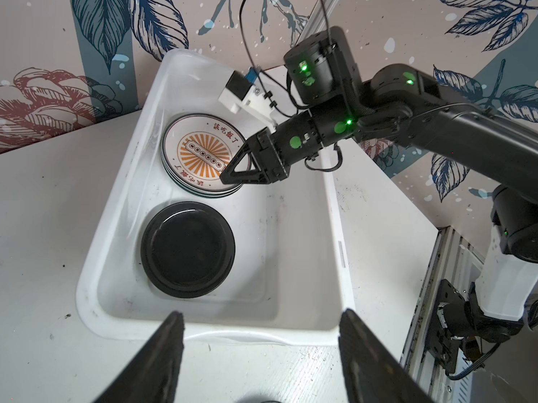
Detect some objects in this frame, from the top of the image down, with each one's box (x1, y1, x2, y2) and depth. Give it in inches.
white plastic bin: [76, 50, 353, 345]; 17.3 in
white orange patterned plate: [162, 114, 245, 198]; 19.5 in
black plate: [141, 201, 235, 298]; 16.1 in

